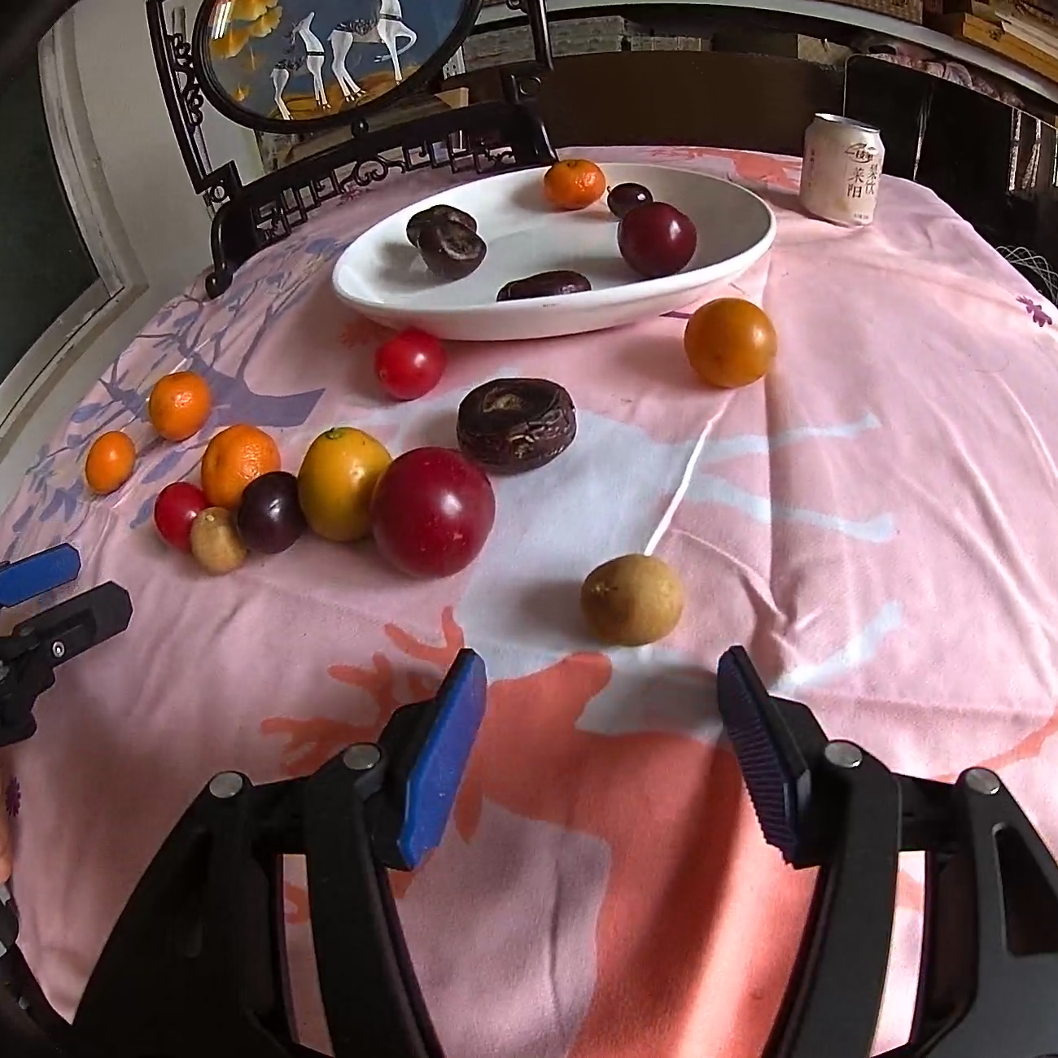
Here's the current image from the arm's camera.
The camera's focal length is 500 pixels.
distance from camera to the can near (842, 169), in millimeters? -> About 273 millimeters.
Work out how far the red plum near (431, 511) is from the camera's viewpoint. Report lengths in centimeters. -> About 13 centimeters.
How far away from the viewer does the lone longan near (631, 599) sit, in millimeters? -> About 120 millimeters.
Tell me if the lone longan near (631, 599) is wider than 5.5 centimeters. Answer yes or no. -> No.
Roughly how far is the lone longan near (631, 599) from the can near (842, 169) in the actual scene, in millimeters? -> About 370 millimeters.
